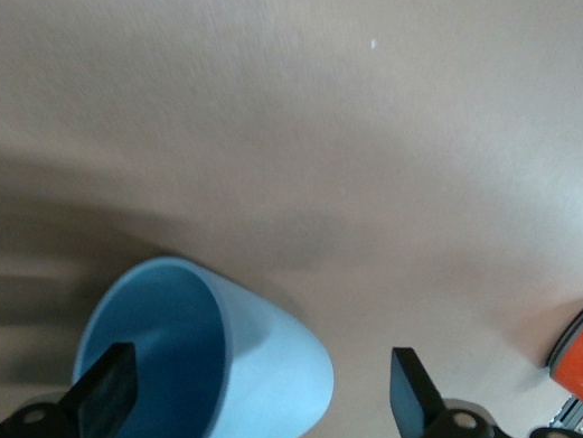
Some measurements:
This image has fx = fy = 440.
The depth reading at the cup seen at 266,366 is 16.5 centimetres.
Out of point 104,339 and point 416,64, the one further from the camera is point 416,64.
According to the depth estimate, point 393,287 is 30.8 centimetres from the camera.
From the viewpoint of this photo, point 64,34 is 12.4 centimetres away.
